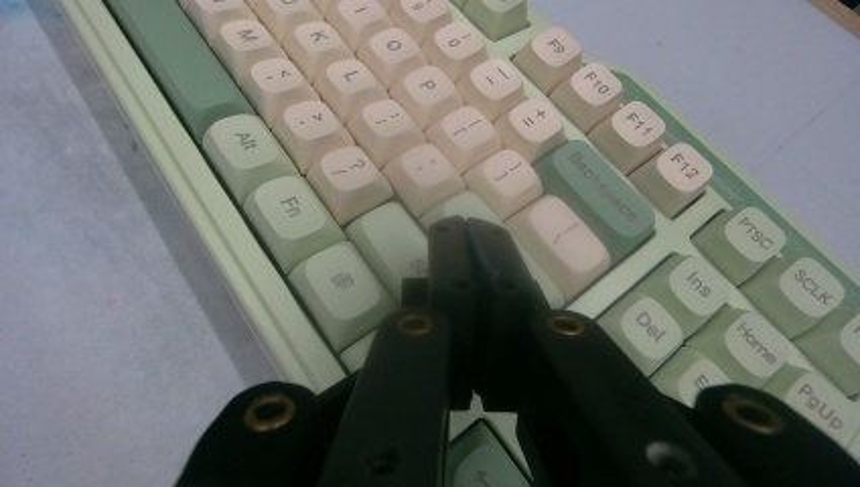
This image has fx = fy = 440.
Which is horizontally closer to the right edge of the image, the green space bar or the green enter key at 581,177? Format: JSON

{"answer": "the green enter key"}

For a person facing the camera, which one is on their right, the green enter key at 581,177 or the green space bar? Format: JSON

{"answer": "the green space bar"}

